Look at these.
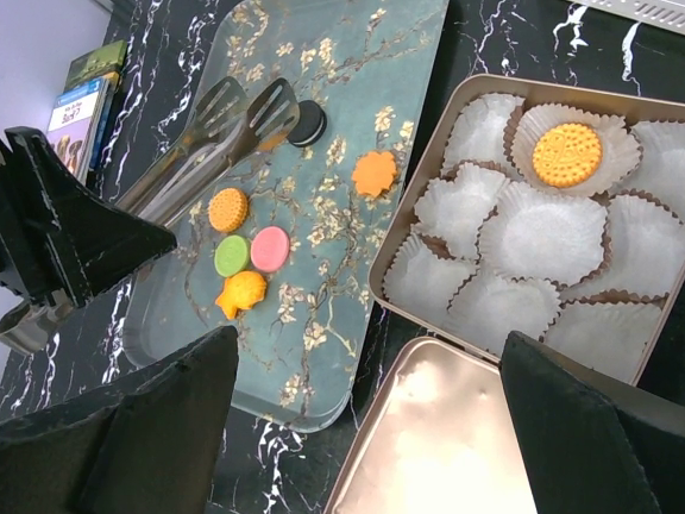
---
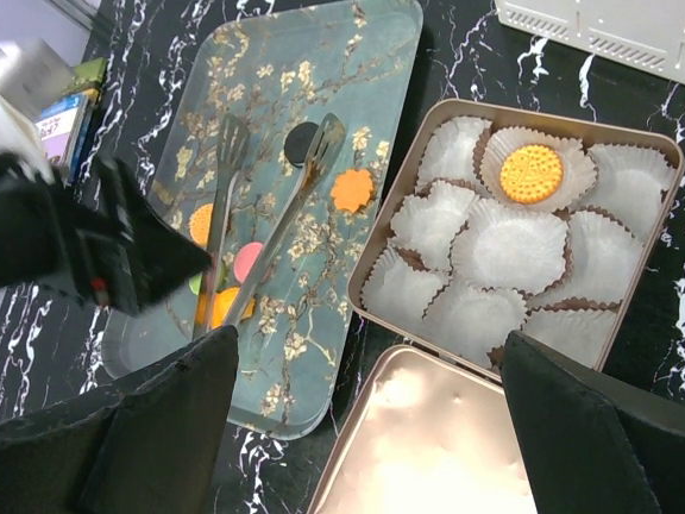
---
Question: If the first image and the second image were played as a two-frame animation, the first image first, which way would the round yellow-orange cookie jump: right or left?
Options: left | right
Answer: right

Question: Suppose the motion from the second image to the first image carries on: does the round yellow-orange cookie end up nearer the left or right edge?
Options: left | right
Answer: left

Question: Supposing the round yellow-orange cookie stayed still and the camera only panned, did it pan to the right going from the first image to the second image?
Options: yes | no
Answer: no

